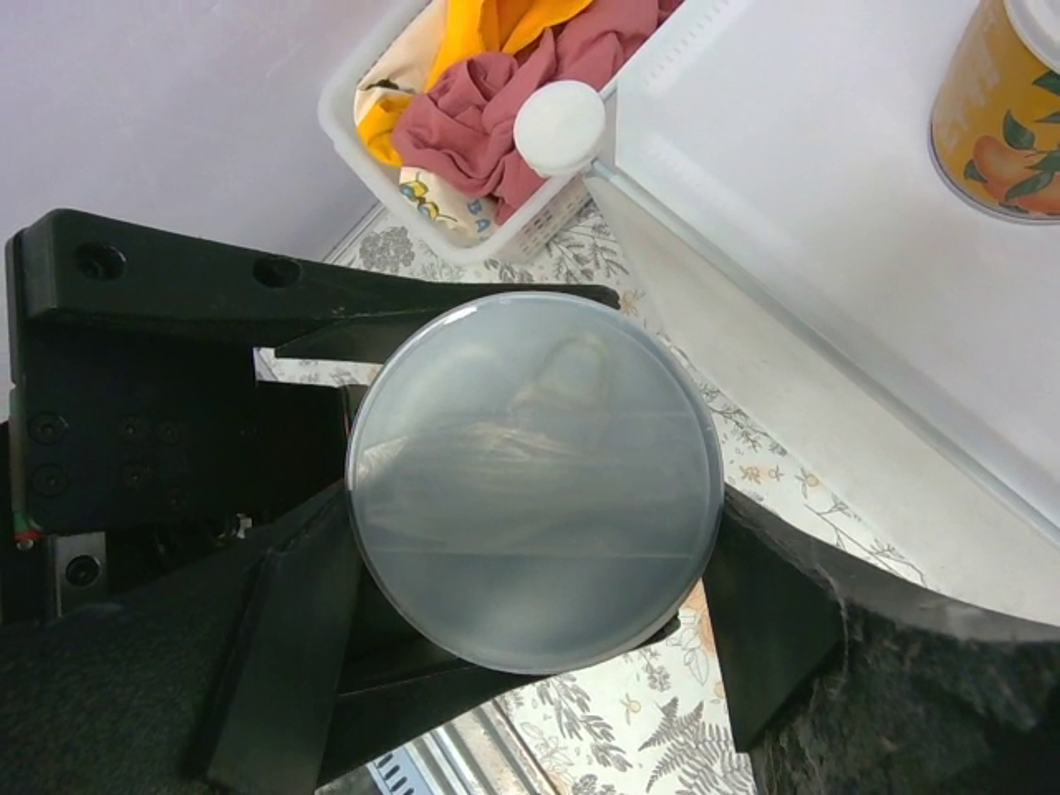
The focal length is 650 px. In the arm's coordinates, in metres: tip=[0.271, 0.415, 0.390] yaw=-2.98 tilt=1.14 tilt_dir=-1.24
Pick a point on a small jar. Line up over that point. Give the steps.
Small jar: at (996, 116)
Going straight down, the gripper lands at: (532, 485)
Offset right in the picture ≈ 0.116 m
Offset up in the picture ≈ 0.095 m
Picture right, in the arm's axes = (cos(yaw), sin(yaw)) = (cos(-2.98), sin(-2.98)) = (-0.987, -0.161)
Picture up, in the arm's axes = (-sin(yaw), cos(yaw)) = (0.161, -0.987)
Move = offset right · picture right + offset up · picture up = 0.116 · (-0.987, -0.161) + 0.095 · (0.161, -0.987) = (-0.099, -0.112) m
New position = tip + move = (0.271, 0.415) + (-0.099, -0.112) = (0.172, 0.303) m
Distance to move = √((-0.099)² + (-0.112)²) = 0.149 m
Lined up already (within 0.02 m)? 0.149 ≥ 0.02, so no
